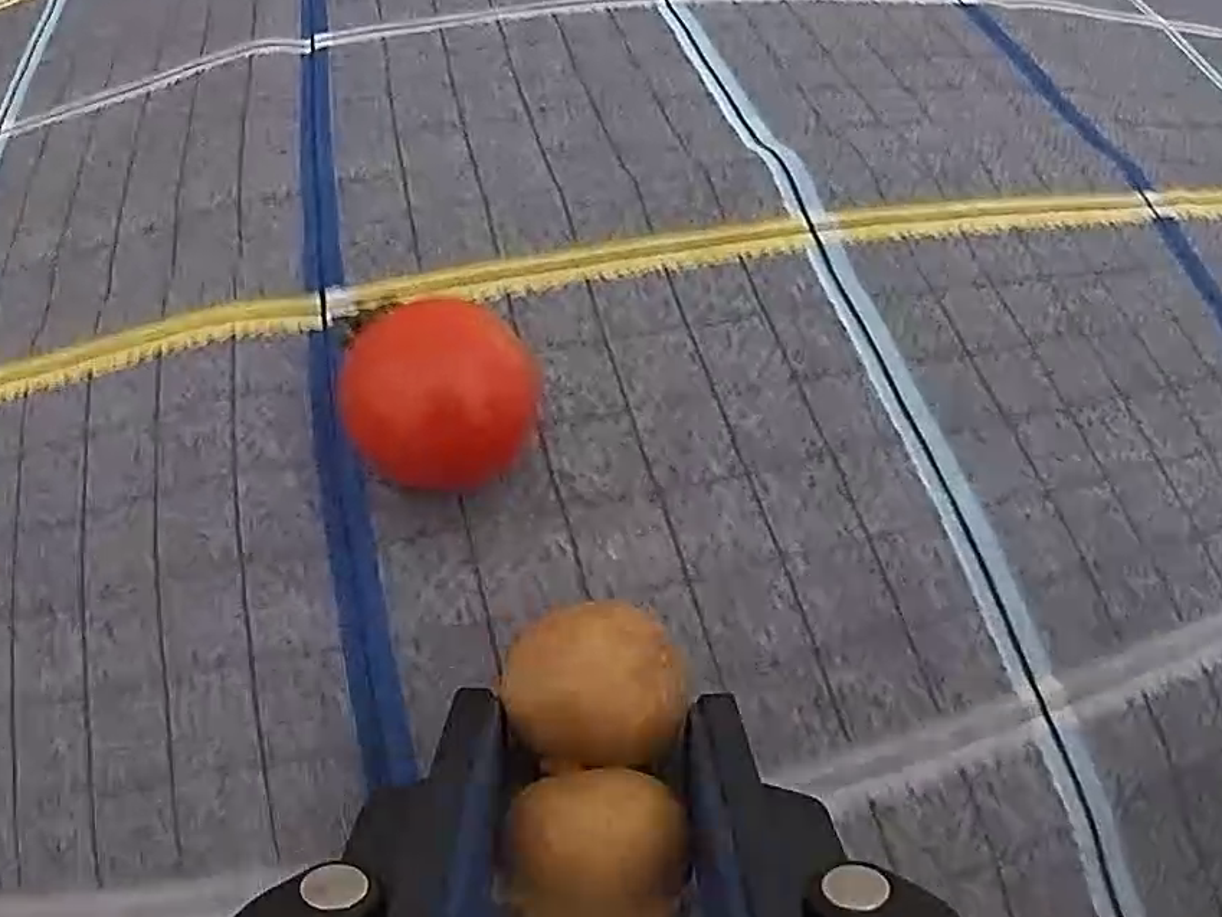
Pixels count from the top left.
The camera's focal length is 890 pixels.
further back: the brown fruit at column 590, row 683 or the red fruit at column 439, row 390: red fruit
the red fruit at column 439, row 390 - width (meters): 0.031
true width of the brown fruit at column 590, row 683 (meters): 0.024
